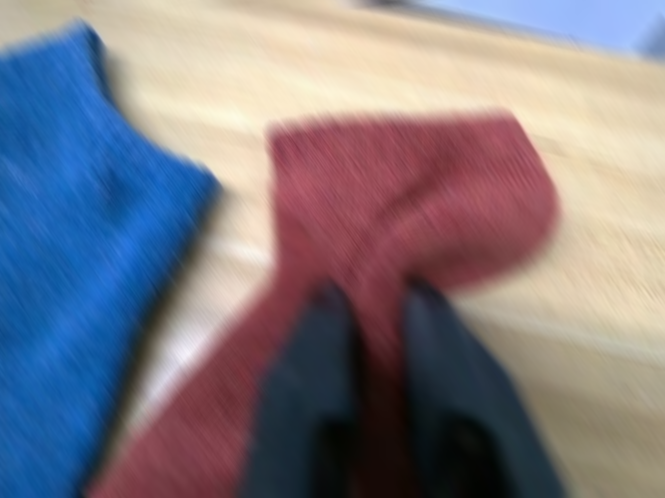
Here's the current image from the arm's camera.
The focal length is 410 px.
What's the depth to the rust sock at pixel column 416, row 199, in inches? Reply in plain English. 4.1 in, roughly.
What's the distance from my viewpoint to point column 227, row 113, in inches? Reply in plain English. 5.9 in or so.
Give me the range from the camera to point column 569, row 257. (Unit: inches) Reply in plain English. Around 4.6 in.
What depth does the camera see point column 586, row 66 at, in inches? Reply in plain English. Around 6.0 in.
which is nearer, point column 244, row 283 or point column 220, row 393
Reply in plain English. The nearer one is point column 220, row 393.
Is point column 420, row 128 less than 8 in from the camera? yep
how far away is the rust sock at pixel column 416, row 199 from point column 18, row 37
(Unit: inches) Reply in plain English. That's roughly 7.3 in.
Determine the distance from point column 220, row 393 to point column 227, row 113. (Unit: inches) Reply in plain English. approx 4.1 in
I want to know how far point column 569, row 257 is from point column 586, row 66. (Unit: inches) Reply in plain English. They're about 3.3 in apart.
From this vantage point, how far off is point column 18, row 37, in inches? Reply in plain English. Looks like 6.7 in.
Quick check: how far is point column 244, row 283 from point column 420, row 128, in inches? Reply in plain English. approx 2.6 in
